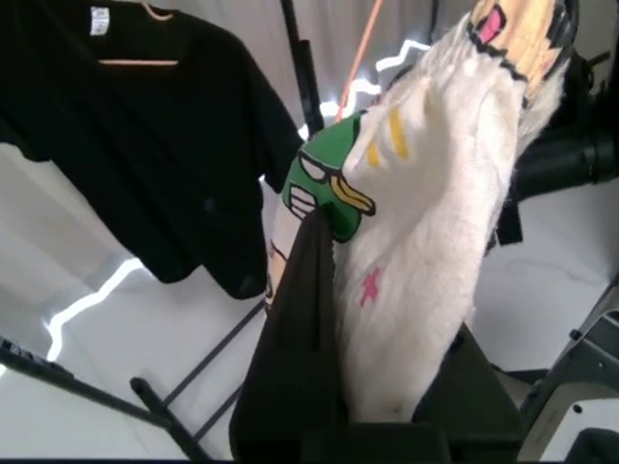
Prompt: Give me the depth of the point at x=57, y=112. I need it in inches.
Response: From the lens, the point at x=57, y=112 is about 23.4 in away.

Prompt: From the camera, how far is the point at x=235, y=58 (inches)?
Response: Looking through the camera, the point at x=235, y=58 is about 20.4 in away.

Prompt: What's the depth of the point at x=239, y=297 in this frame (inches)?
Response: In this image, the depth of the point at x=239, y=297 is roughly 38.9 in.

